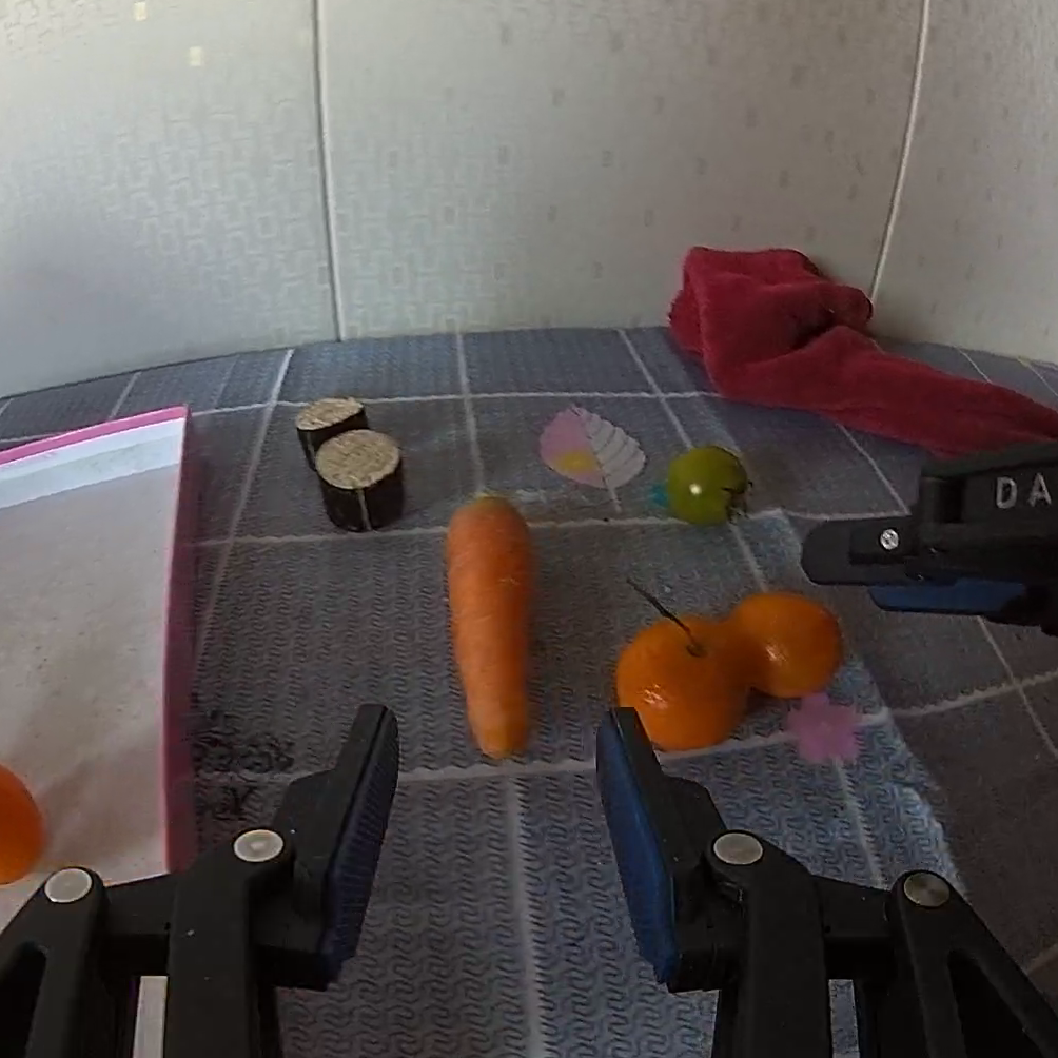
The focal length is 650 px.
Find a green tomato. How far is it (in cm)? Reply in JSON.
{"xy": [707, 481], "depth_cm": 24.1}
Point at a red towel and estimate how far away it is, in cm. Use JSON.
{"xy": [777, 333], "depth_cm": 30.6}
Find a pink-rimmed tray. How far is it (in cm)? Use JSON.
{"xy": [11, 609], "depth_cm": 21.4}
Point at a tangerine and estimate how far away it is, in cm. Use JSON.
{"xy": [795, 643], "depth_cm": 18.2}
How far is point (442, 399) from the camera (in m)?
0.329
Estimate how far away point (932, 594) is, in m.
0.168
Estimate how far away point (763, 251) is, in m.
0.360
